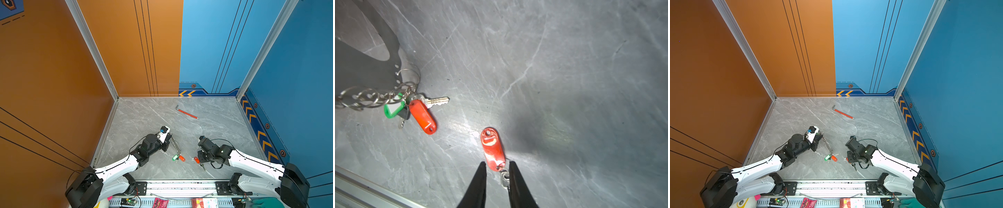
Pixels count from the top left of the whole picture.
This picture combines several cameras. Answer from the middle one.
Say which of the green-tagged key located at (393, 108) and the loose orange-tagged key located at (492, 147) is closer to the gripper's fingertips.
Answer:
It's the loose orange-tagged key that's closer.
